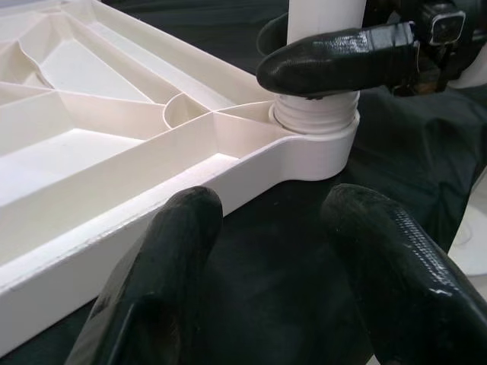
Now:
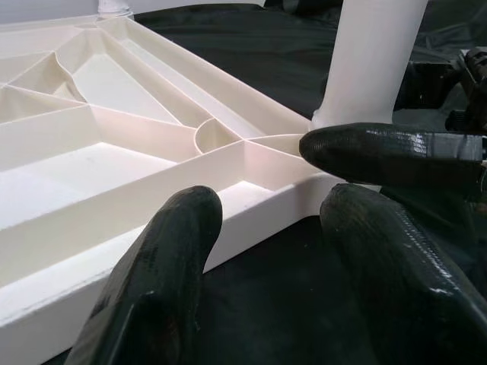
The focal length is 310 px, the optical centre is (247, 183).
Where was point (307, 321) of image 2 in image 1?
[280, 271]
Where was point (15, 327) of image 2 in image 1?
out of view
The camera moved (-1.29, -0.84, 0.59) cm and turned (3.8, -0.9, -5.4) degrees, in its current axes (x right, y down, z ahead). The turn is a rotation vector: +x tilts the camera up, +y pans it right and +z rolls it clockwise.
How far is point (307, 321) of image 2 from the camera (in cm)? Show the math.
Same point in image 1: (280, 271)
Lens distortion: small
Corrected for the turn = (280, 271) rotated by (-3.8, 0.9, 5.4) degrees = (276, 297)
Parallax in x = 276 − 307 = -31 px
Pixels from centre = 276 − 247 = 29 px
Depth = (focal length × move right − pixels from centre × move ahead) ÷ parallax = (310 × (-1.29) − 29 × 0.59) ÷ (-31) = (-399.9 − 17.11) ÷ (-31) = -417.01 ÷ (-31) = 13.5 cm
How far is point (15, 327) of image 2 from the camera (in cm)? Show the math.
Same point in image 1: out of view, so can't triangulate
Estimated depth ≈ 9.4 cm
